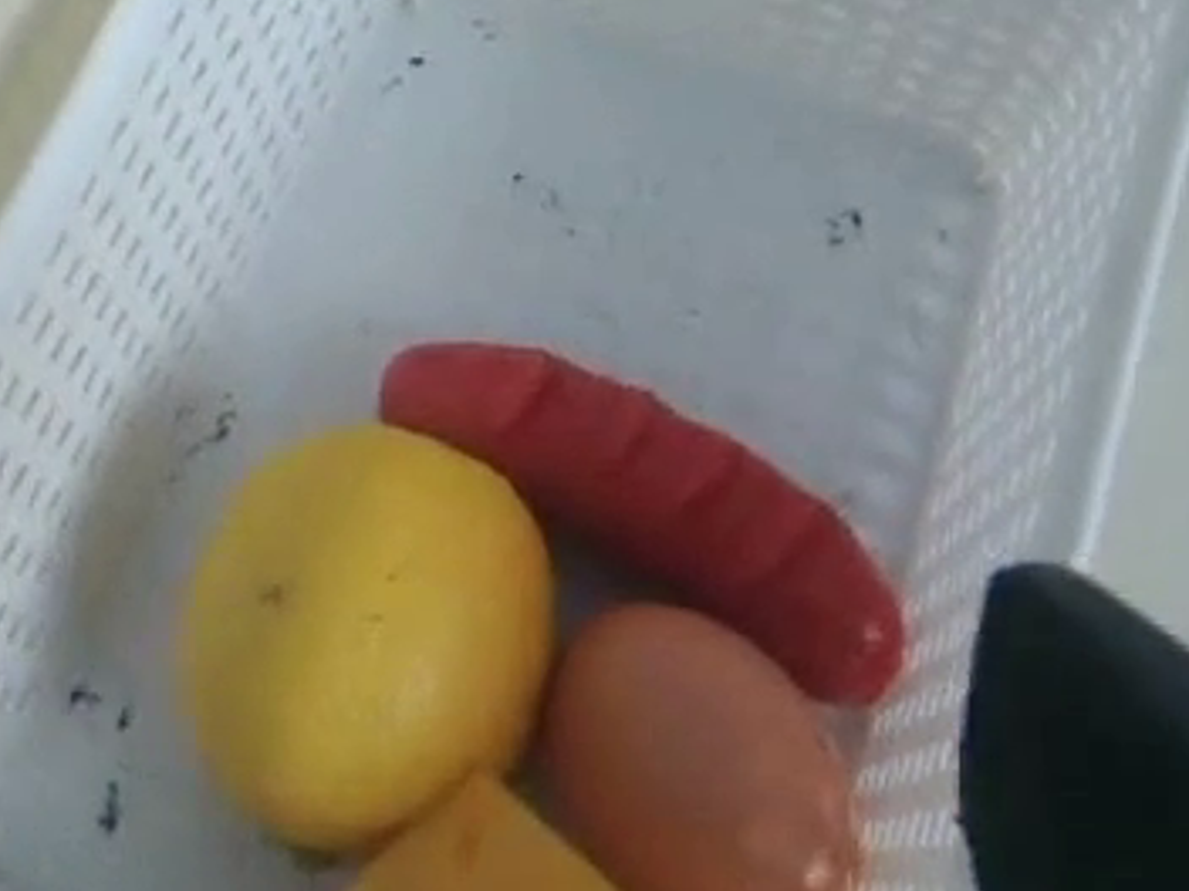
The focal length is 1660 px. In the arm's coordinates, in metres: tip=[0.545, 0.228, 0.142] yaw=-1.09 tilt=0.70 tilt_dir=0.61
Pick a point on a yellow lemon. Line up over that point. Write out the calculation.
Yellow lemon: at (366, 646)
Where the gripper would land: (545, 745)
Gap right in the picture ≈ -0.024 m
Gap up in the picture ≈ 0.012 m
Picture right, in the arm's axes = (cos(yaw), sin(yaw)) = (cos(-1.09), sin(-1.09)) = (0.462, -0.887)
Picture up, in the arm's axes = (-sin(yaw), cos(yaw)) = (0.887, 0.462)
Move = gap right · picture right + gap up · picture up = -0.024 · (0.462, -0.887) + 0.012 · (0.887, 0.462) = (0.000, 0.027) m
Goal = tip + move = (0.545, 0.228) + (0.000, 0.027) = (0.545, 0.255) m
Distance to move = √(0.000² + 0.027²) = 0.027 m
Lined up before moving (within 0.02 m)? 0.027 ≥ 0.02, so no
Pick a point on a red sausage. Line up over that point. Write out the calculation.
Red sausage: at (680, 501)
Where the gripper would land: (545, 745)
Gap right in the picture ≈ 0.022 m
Gap up in the picture ≈ 0.037 m
Picture right, in the arm's axes = (cos(yaw), sin(yaw)) = (cos(-1.09), sin(-1.09)) = (0.462, -0.887)
Picture up, in the arm's axes = (-sin(yaw), cos(yaw)) = (0.887, 0.462)
Move = gap right · picture right + gap up · picture up = 0.022 · (0.462, -0.887) + 0.037 · (0.887, 0.462) = (0.043, -0.002) m
Goal = tip + move = (0.545, 0.228) + (0.043, -0.002) = (0.588, 0.226) m
Distance to move = √(0.043² + (-0.002)²) = 0.043 m
Lined up before moving (within 0.02 m)? 0.043 ≥ 0.02, so no
